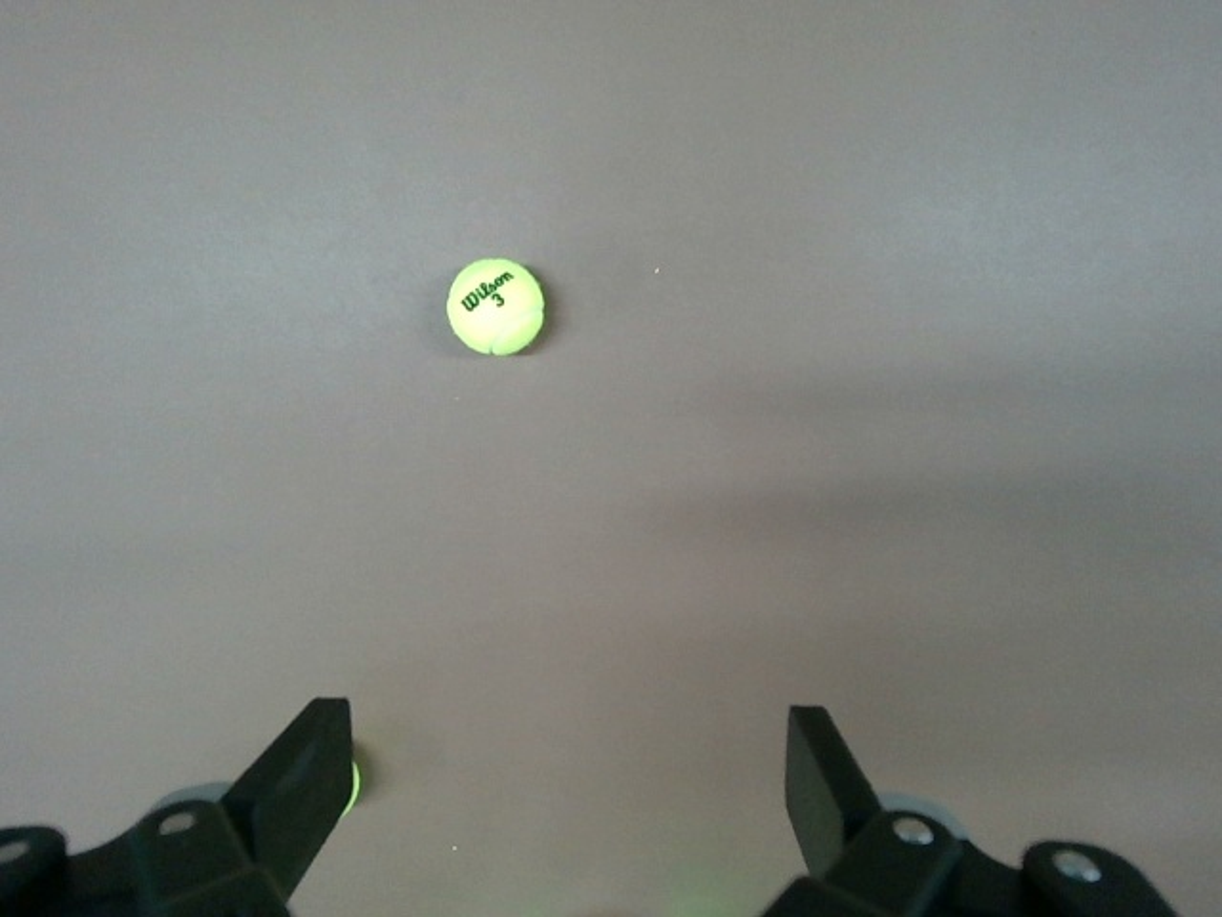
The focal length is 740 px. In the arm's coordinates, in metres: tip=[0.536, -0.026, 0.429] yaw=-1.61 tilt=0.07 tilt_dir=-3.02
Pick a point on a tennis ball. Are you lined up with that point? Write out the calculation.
Tennis ball: at (493, 306)
Going straight down, the gripper lands at: (598, 460)
Error right in the picture ≈ -0.069 m
Error up in the picture ≈ 0.117 m
Picture right, in the arm's axes = (cos(yaw), sin(yaw)) = (cos(-1.61), sin(-1.61)) = (-0.039, -0.999)
Picture up, in the arm's axes = (-sin(yaw), cos(yaw)) = (0.999, -0.039)
Move = error right × picture right + error up × picture up = -0.069 × (-0.039, -0.999) + 0.117 × (0.999, -0.039) = (0.120, 0.064) m
New position = tip + move = (0.536, -0.026) + (0.120, 0.064) = (0.656, 0.038) m
Length of the move = √(0.120² + 0.064²) = 0.136 m
Lined up (within 0.02 m)? 0.136 ≥ 0.02, so no
